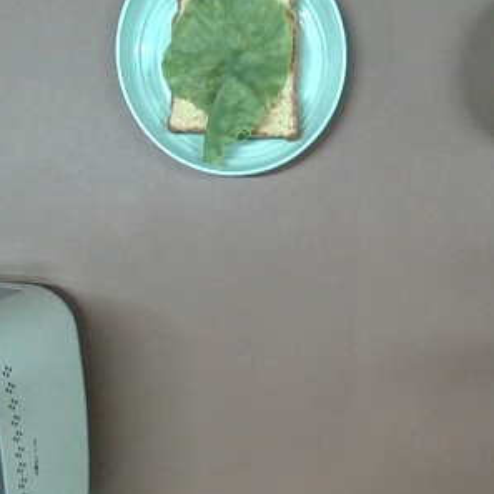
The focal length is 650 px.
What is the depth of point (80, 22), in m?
0.571
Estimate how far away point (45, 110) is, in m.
0.589
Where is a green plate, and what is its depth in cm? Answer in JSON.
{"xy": [143, 29], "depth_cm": 55.8}
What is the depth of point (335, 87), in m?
0.557
